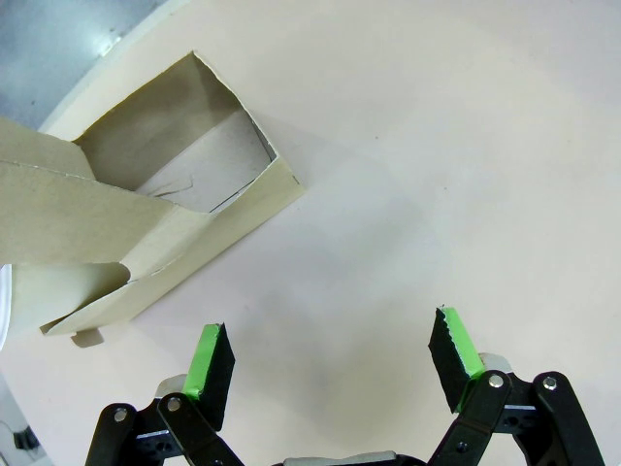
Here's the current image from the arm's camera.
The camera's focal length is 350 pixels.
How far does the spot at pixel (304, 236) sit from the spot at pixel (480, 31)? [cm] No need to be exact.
Around 22cm
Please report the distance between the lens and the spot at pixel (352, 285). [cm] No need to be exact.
Around 23cm
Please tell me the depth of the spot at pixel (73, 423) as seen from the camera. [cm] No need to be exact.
Around 26cm
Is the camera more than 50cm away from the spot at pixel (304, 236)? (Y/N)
N
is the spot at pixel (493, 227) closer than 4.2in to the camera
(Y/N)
N
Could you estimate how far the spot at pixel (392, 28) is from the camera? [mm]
Around 239mm
